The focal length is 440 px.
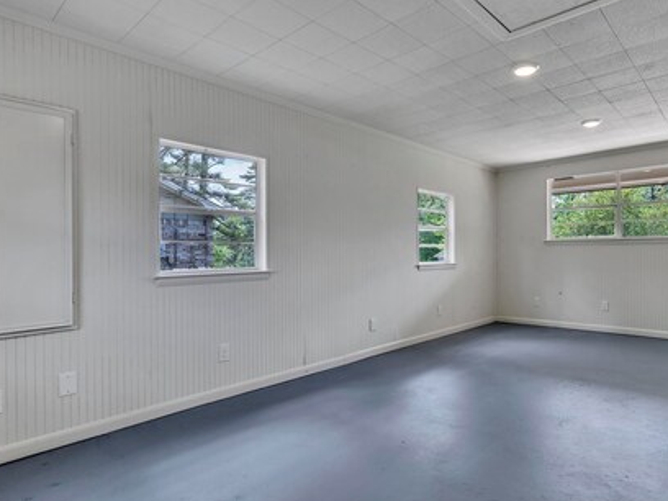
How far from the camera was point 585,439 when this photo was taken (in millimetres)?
2631

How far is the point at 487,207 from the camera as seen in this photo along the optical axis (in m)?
6.99

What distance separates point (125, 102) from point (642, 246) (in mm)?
6161

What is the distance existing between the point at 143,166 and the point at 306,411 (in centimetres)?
217

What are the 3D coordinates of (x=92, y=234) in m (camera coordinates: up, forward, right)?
(0.11, 3.21, -1.56)

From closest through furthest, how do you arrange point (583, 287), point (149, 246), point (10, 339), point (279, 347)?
point (10, 339) < point (149, 246) < point (279, 347) < point (583, 287)

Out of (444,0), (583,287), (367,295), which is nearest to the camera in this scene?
(444,0)

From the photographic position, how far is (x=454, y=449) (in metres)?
2.63

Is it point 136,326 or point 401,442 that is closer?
point 401,442

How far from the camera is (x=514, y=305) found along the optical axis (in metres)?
6.97

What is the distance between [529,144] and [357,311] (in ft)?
10.4

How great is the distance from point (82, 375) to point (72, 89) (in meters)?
1.86

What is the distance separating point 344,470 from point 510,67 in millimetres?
3021

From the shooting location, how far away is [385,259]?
207 inches

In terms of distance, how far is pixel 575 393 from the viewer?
3464 millimetres

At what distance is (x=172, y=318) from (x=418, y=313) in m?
3.19

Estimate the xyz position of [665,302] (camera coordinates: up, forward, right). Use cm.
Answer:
(-69, 530, 444)

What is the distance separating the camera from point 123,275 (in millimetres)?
3344

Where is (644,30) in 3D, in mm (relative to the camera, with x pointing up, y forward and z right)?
(1410, 2527, 1984)

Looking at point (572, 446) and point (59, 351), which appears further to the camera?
point (59, 351)

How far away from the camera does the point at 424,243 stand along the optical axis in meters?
6.04

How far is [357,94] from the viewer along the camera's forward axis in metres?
3.98

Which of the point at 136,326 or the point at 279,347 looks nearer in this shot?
the point at 136,326
